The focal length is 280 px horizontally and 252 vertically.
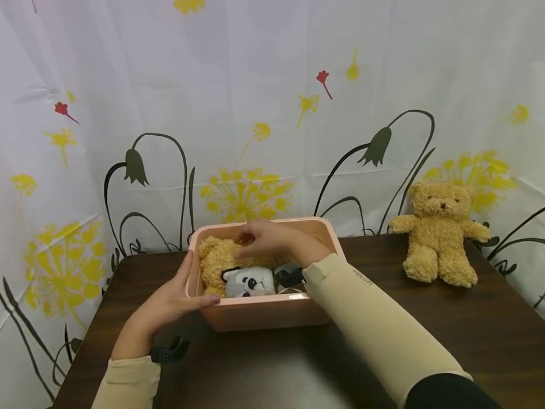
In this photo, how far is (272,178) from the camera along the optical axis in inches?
28.46

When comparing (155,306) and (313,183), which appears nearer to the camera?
(155,306)

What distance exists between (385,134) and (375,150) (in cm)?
4.8

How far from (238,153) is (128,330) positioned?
457 mm

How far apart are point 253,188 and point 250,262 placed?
234mm

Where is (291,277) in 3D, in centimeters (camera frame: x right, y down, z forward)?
(3.4, 14.6, 50.7)

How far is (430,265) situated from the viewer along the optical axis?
2.276ft

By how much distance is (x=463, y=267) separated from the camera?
68.0 centimetres

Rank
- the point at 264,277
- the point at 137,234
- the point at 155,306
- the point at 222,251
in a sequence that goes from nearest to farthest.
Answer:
the point at 155,306 < the point at 264,277 < the point at 222,251 < the point at 137,234

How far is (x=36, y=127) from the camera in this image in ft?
1.62

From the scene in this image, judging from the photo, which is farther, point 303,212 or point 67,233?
point 303,212

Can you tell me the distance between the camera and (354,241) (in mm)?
872

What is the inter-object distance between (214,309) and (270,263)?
152 millimetres

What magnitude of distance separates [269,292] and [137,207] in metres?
0.47

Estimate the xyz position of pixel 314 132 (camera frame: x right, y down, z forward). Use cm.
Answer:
(10.0, -19.1, 66.8)

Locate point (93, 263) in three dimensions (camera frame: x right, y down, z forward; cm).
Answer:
(-43.6, 15.8, 64.7)

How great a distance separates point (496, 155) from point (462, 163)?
0.281ft

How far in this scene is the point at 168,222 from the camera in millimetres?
781

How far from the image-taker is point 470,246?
0.82 metres

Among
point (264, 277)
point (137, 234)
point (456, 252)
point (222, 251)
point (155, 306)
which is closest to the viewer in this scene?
point (155, 306)

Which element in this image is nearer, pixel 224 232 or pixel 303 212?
pixel 224 232

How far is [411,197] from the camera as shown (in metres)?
0.81

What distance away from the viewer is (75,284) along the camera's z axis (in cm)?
60.9
